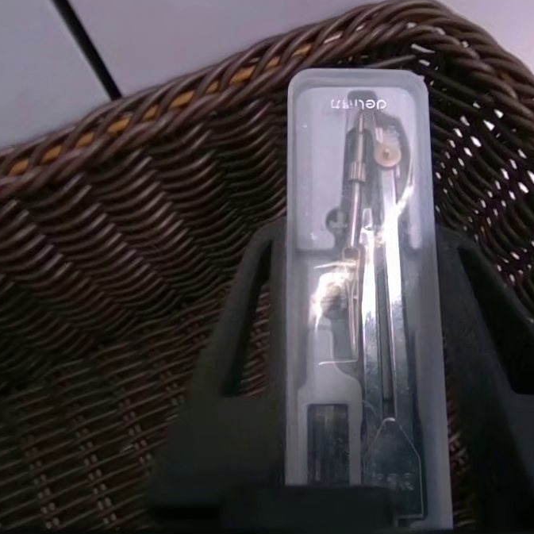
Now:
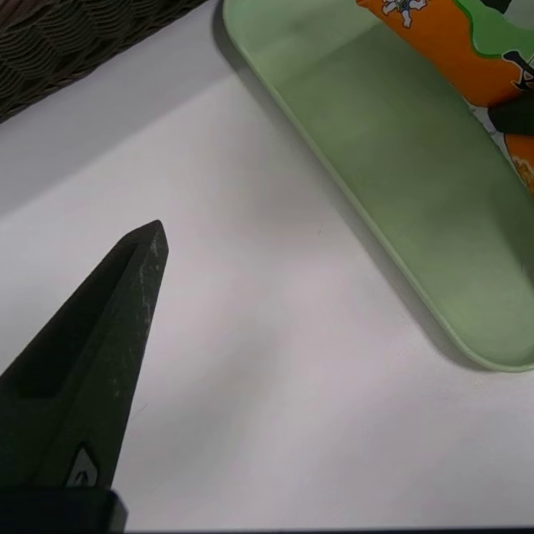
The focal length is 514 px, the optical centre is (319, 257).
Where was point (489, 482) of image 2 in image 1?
out of view
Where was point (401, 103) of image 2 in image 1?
out of view
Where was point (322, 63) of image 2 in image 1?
out of view
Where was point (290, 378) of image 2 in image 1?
out of view
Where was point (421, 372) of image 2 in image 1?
out of view
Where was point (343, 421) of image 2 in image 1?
out of view
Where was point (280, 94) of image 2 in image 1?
out of view
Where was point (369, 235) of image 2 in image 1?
out of view
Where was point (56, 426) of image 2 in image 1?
on the gripper
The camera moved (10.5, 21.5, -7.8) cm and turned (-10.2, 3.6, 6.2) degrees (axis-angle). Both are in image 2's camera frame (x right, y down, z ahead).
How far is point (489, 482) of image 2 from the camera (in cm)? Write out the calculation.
Same point in image 1: out of view, so can't triangulate
Depth by eye ~ 24.4 cm
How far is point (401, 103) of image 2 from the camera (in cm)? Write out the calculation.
Same point in image 1: out of view, so can't triangulate
Depth by eye ~ 28.5 cm
